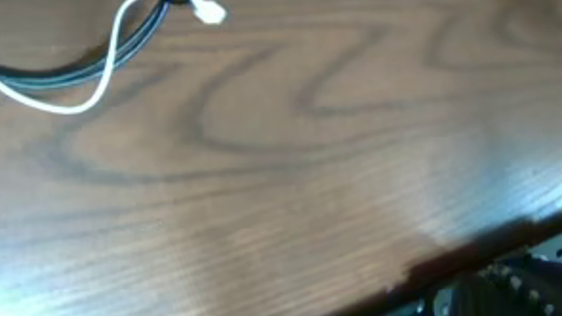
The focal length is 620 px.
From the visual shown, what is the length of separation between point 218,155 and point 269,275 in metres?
0.093

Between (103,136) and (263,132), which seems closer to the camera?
(103,136)

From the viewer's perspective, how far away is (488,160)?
1.913 feet

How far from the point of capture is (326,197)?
479mm

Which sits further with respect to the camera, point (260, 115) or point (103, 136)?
point (260, 115)

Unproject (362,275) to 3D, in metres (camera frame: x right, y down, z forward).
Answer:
(0.058, 0.087, 0.498)

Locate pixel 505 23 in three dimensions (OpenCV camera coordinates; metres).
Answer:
(0.204, -0.126, 0.602)

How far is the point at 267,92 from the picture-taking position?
0.449 meters

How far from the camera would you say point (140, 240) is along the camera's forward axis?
1.287ft

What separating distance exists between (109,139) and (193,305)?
12.3cm

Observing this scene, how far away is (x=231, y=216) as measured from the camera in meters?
0.432

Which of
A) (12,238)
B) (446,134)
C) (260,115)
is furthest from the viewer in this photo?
(446,134)

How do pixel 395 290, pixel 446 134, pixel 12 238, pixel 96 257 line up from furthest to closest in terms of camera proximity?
pixel 446 134
pixel 395 290
pixel 96 257
pixel 12 238

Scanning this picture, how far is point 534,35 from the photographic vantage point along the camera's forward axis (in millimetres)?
626

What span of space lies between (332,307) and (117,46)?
0.248 m

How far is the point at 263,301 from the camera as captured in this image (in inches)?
17.57

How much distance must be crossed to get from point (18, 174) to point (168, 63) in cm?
12.1

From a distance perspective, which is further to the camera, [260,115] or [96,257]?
[260,115]

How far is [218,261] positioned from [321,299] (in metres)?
0.091

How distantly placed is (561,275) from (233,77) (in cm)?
29.5

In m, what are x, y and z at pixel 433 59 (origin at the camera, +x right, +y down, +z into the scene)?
(0.126, -0.084, 0.546)

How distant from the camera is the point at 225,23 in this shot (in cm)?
42.9

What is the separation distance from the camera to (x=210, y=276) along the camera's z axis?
0.422m
